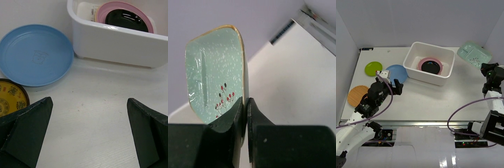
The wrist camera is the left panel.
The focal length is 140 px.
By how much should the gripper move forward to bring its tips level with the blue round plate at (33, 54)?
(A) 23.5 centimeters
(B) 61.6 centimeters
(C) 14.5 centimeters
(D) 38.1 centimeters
(A)

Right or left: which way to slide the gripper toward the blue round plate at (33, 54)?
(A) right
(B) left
(B)

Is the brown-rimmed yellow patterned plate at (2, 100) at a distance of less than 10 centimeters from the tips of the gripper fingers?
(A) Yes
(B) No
(B)

